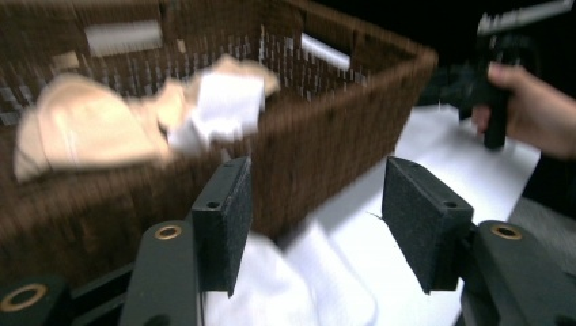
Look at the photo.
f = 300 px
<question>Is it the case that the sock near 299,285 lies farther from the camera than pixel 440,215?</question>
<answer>yes</answer>
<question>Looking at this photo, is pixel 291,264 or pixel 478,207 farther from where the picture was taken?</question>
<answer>pixel 478,207</answer>
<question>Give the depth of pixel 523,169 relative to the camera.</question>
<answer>about 37.9 cm</answer>
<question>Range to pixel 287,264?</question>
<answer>about 20.4 cm</answer>
